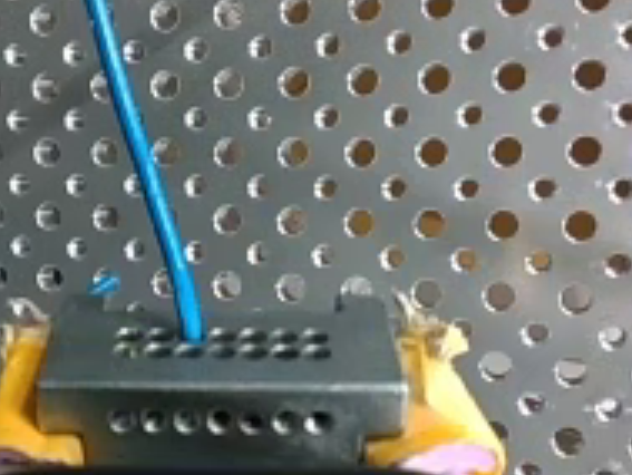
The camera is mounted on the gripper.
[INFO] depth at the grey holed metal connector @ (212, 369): 0.12 metres
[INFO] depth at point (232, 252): 0.30 metres
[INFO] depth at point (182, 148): 0.30 metres
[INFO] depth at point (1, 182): 0.32 metres
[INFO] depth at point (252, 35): 0.29 metres
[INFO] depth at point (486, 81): 0.28 metres
